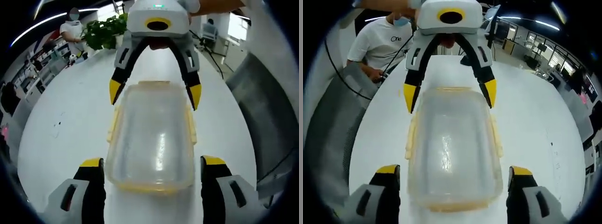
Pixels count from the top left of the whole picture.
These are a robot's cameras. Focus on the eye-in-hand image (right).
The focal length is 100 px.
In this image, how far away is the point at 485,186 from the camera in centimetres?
12.7

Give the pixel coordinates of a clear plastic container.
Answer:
(450,144)

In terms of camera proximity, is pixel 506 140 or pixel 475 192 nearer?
pixel 475 192

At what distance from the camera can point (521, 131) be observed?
0.21 metres

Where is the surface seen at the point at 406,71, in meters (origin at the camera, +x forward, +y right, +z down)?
(0.337, -0.190, -0.192)

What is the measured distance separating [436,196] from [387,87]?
0.35 metres

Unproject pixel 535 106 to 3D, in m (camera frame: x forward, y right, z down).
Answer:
(0.272, 0.310, -0.043)

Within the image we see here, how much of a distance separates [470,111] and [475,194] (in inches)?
6.73

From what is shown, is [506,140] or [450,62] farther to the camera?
[450,62]

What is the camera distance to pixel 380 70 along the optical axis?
1.474 feet

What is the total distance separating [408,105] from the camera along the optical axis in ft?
0.47

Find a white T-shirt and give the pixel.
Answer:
(382, 42)

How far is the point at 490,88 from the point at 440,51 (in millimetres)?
1944

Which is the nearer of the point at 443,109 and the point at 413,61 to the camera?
the point at 413,61

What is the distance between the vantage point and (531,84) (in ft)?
1.22

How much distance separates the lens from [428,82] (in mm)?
293

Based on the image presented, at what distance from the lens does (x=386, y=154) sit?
0.527 feet

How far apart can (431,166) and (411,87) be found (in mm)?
129

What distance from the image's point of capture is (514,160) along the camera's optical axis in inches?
6.64
